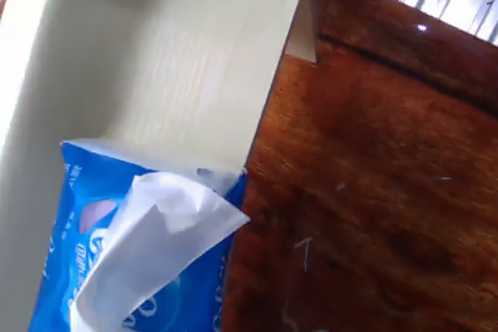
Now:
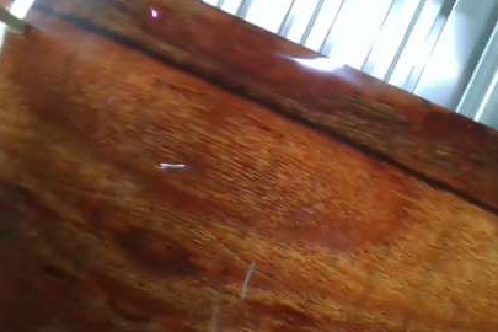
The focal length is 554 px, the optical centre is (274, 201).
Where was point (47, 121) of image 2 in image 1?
[333, 137]
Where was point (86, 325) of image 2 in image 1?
[359, 310]
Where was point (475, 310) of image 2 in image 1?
out of view
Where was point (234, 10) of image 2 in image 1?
out of view
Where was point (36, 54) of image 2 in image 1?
[326, 80]
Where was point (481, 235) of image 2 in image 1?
out of view
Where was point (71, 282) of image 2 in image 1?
[348, 274]
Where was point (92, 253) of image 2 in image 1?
[366, 251]
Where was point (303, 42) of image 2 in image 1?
out of view
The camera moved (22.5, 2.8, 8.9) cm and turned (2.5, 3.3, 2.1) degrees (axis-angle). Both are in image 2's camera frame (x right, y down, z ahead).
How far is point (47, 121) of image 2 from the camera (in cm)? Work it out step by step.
Same point in image 1: (333, 137)
Lens distortion: small
Without the rotation = (333, 137) rotated by (-2.5, -3.3, -2.1) degrees = (299, 160)
Shift in x = 299 − 47 = 252 px
Pixels from centre = 299 − 274 = 25 px
Depth = (focal length × move right − pixels from centre × move ahead) / shift = (554 × 22.5 − 25 × 8.9) / 252 = (12465 − 222.5) / 252 = 12242.5 / 252 = 48.6 cm
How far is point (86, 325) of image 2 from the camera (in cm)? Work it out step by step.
Same point in image 1: (359, 310)
Lens distortion: small
Without the rotation = (359, 310) rotated by (-2.5, -3.3, -2.1) degrees = (332, 332)
Shift in x = 332 − 86 = 246 px
Pixels from centre = 332 − 274 = 58 px
Depth = (focal length × move right − pixels from centre × move ahead) / shift = (554 × 22.5 − 58 × 8.9) / 246 = (12465 − 516.2) / 246 = 11948.8 / 246 = 48.6 cm
